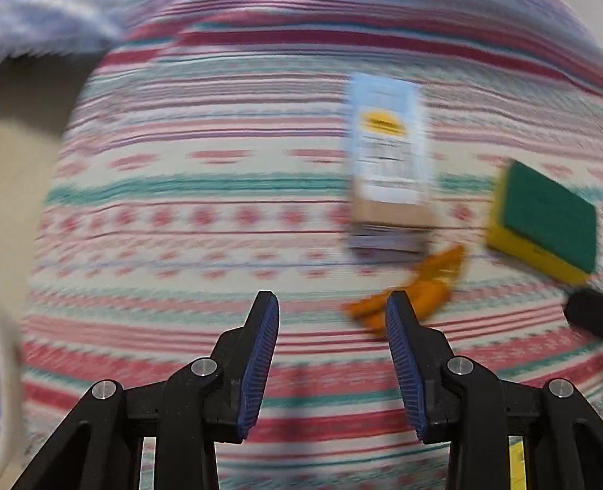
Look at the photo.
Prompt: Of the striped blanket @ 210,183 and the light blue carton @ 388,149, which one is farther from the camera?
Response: the striped blanket

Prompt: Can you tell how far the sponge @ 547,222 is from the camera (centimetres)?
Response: 17.9 centimetres

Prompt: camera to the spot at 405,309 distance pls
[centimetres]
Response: 10.6 centimetres

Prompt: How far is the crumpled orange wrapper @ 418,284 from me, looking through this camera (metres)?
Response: 0.188 metres

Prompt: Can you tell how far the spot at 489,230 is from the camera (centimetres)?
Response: 19.5 centimetres

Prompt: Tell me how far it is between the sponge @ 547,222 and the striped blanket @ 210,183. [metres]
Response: 0.223 metres

